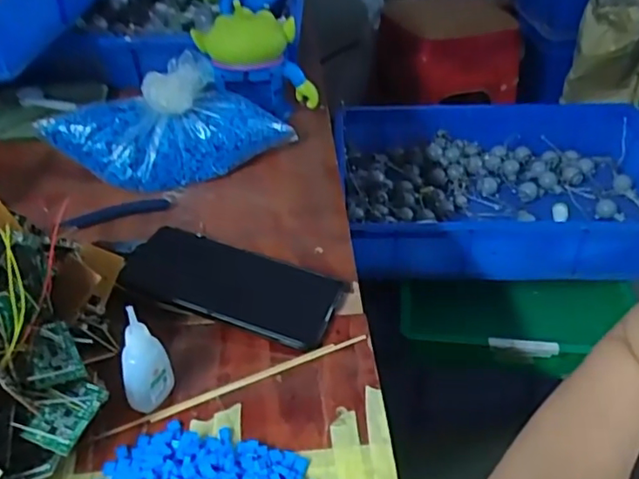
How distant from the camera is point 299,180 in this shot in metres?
0.66

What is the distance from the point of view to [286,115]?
78.7 cm

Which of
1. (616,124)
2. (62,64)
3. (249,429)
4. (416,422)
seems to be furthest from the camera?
(616,124)

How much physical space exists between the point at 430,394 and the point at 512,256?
0.32 m

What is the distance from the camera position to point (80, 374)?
372 mm

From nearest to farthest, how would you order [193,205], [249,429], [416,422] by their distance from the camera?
[249,429], [193,205], [416,422]

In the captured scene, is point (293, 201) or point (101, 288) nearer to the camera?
point (101, 288)

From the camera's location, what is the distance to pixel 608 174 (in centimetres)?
123.3

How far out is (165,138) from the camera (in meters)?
0.65

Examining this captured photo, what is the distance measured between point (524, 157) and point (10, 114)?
987 mm

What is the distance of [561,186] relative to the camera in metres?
1.21

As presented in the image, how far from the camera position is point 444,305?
3.494 feet

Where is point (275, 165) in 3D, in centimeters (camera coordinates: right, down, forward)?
(-5.1, -8.5, 68.2)

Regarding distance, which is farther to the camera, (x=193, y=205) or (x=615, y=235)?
(x=615, y=235)

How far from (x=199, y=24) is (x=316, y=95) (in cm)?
40.5

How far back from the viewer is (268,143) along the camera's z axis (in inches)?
26.66

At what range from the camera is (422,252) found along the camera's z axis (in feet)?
3.19

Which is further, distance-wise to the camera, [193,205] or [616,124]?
[616,124]

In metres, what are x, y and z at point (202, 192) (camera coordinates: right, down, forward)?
(-0.125, -0.051, 0.634)

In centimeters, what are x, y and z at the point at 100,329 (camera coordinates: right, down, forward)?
(-15.9, 6.6, 42.9)

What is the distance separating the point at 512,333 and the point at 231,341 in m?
0.72

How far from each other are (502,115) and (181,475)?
3.742 feet

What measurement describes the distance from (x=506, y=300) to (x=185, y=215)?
670 millimetres
